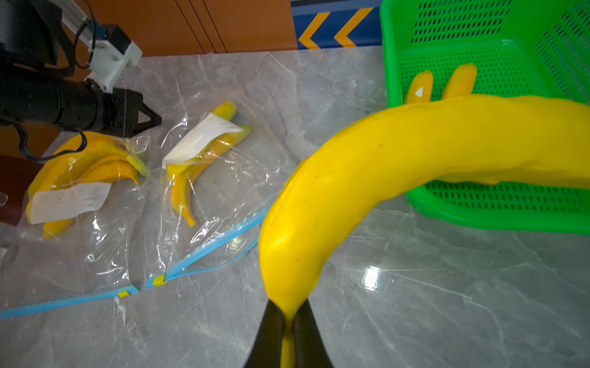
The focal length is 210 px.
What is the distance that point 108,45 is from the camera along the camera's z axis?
0.960ft

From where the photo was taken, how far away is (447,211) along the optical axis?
0.18 meters

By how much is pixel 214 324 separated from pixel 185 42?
0.65 meters

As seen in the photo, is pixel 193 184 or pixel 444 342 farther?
pixel 193 184

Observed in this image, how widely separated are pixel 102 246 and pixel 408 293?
47.8cm

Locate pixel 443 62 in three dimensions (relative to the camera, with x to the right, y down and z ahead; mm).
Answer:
(276, -195, 367)

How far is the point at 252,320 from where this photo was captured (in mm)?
261

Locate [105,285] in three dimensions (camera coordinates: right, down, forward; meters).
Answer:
(-0.288, 0.157, 0.325)

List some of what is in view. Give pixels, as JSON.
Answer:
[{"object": "banana", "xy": [399, 159]}]

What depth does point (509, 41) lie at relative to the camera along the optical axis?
0.35m

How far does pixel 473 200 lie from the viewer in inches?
10.25

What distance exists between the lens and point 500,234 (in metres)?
0.24

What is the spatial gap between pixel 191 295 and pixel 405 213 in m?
0.31

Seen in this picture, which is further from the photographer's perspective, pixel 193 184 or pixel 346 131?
pixel 193 184

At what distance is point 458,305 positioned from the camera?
0.734 feet

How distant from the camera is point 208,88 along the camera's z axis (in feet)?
1.61

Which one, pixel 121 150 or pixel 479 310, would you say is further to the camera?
pixel 121 150

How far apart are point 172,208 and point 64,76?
0.693ft
